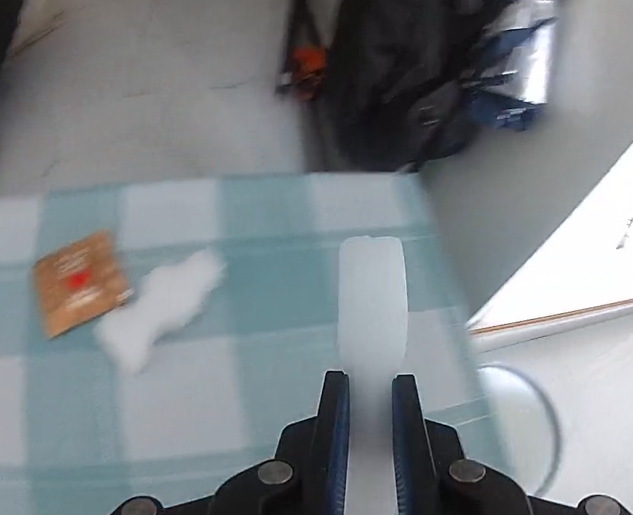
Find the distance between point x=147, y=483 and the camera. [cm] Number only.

22

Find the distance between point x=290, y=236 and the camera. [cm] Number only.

32

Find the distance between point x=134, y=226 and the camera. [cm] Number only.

30

